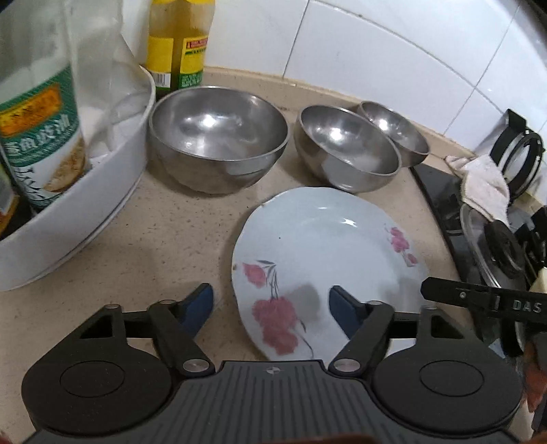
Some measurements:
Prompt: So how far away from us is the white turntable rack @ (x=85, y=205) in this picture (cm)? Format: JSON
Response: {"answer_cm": 13.4}

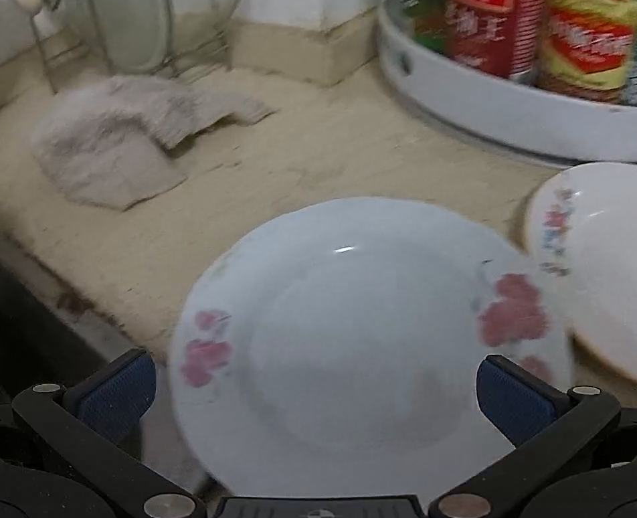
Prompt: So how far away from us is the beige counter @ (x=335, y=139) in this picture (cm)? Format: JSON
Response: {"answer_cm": 36.8}

